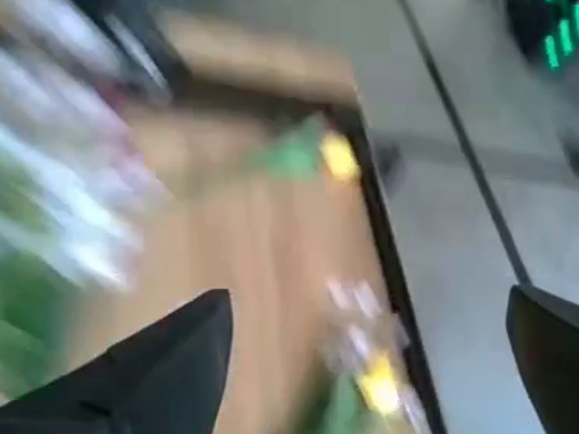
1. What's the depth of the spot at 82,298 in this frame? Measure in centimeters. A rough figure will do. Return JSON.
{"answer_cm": 49}
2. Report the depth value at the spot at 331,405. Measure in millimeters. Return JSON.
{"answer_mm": 498}
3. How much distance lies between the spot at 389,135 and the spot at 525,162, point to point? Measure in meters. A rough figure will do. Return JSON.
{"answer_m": 0.77}
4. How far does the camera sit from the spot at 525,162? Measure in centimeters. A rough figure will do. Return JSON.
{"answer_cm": 244}
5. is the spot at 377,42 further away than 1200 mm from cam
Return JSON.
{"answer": true}
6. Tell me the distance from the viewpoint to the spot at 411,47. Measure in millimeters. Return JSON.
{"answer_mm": 2716}
